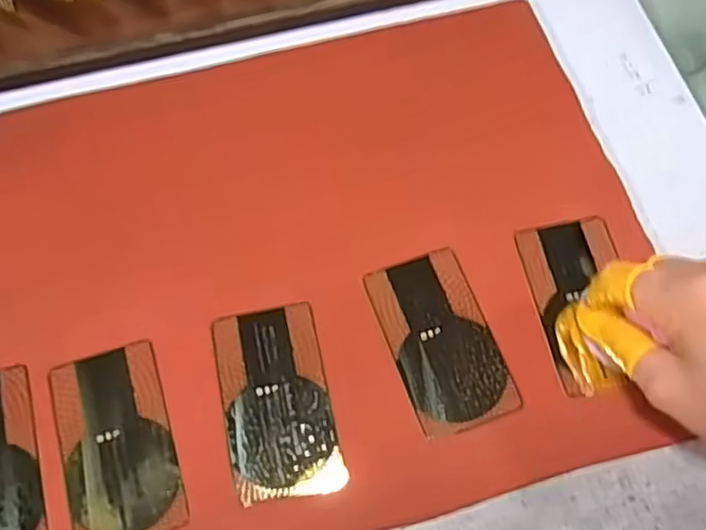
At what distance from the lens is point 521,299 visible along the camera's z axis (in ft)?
1.090

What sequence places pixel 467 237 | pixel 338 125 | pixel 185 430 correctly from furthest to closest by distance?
pixel 338 125 → pixel 467 237 → pixel 185 430

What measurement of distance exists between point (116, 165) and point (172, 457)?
0.550 feet

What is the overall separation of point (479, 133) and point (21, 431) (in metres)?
0.275

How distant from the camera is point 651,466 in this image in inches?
12.26

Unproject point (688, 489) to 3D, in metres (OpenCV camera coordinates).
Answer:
(0.152, 0.102, 0.308)

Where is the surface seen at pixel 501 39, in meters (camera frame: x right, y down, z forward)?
(0.088, -0.134, 0.406)

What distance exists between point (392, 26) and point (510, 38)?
7.2cm

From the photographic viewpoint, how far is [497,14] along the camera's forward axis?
411 mm

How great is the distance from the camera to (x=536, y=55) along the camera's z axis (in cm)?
39.6

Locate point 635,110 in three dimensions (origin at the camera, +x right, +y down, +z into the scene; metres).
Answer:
(0.160, -0.088, 0.386)

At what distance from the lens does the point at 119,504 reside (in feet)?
0.963

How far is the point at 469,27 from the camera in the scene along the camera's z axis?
1.354 ft

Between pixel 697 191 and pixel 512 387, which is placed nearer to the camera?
pixel 512 387

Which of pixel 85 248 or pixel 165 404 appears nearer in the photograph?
pixel 165 404

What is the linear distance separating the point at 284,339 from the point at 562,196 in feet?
0.529

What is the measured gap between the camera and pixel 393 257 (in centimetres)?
34.1

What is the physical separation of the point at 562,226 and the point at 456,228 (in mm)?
54

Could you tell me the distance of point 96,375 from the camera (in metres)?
0.315

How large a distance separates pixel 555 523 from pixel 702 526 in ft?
0.215

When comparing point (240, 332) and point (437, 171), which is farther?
point (437, 171)

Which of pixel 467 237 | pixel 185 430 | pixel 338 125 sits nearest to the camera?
pixel 185 430

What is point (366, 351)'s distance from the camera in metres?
0.321
